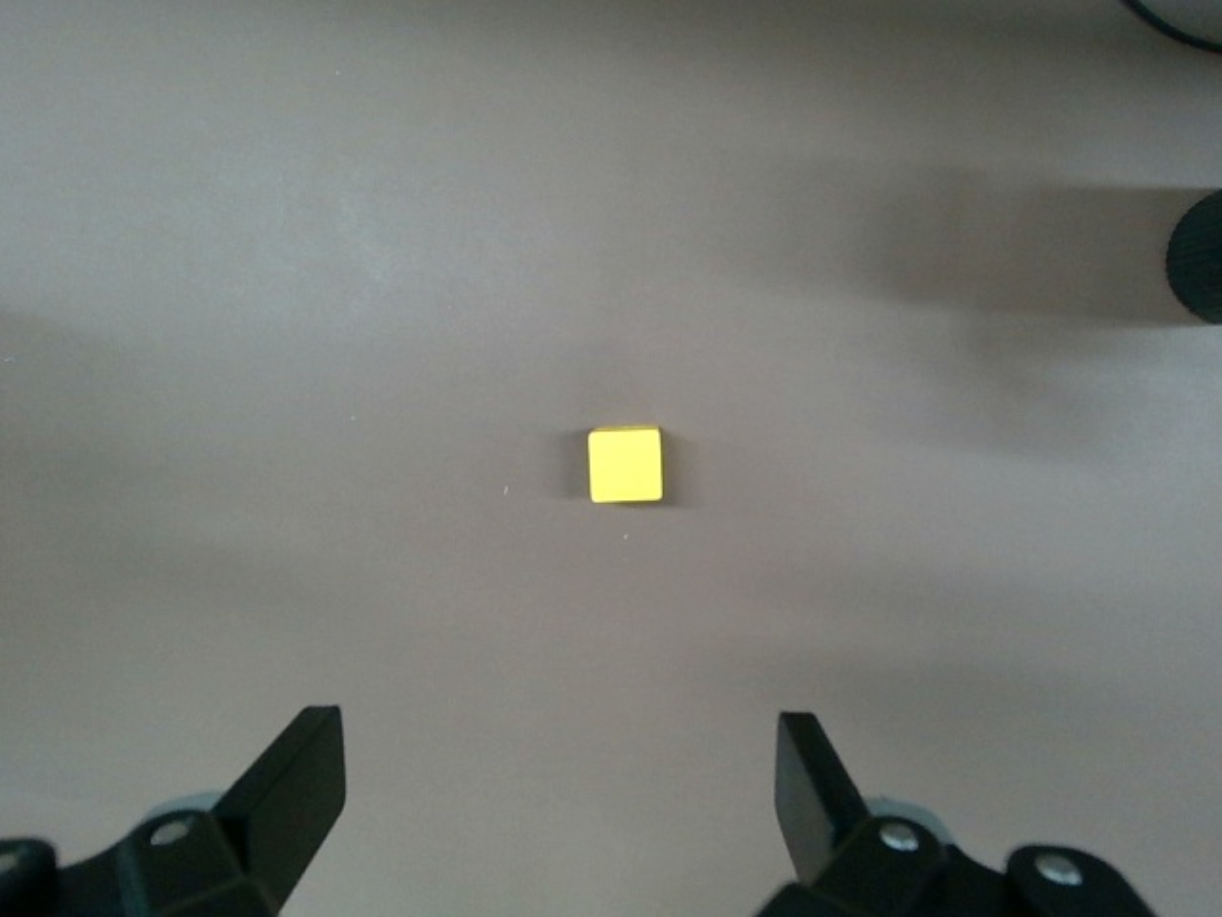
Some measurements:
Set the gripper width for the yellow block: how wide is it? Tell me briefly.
Something like 4.9 centimetres.

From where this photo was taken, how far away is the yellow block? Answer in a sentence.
I'd say 51.8 centimetres.

